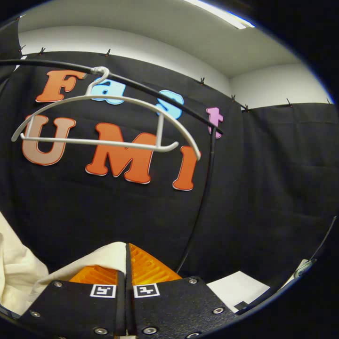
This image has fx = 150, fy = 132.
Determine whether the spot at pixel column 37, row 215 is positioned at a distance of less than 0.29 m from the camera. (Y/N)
N

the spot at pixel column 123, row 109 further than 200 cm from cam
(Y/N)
N

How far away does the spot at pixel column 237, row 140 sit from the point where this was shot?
roughly 132.4 cm

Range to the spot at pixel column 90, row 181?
roughly 74.7 cm

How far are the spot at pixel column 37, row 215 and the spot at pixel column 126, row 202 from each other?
roughly 56.2 cm

